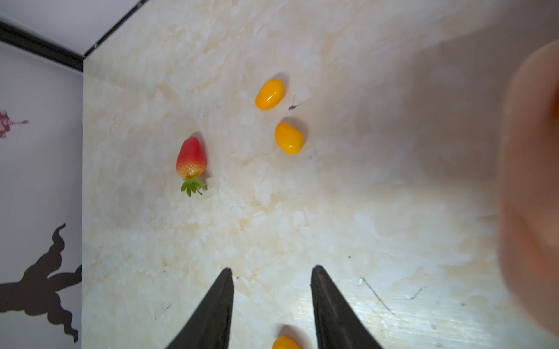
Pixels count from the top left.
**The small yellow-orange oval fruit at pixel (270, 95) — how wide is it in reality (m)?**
For the small yellow-orange oval fruit at pixel (270, 95), the width is 0.026 meters.

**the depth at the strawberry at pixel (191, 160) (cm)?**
The estimated depth of the strawberry at pixel (191, 160) from the camera is 26.2 centimeters.

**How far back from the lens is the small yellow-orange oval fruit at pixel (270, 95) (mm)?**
From the viewpoint of this photo, the small yellow-orange oval fruit at pixel (270, 95) is 223 millimeters away.

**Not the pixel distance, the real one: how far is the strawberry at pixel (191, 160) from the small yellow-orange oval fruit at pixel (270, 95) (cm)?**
Measured point to point, the strawberry at pixel (191, 160) and the small yellow-orange oval fruit at pixel (270, 95) are 13.3 centimeters apart.

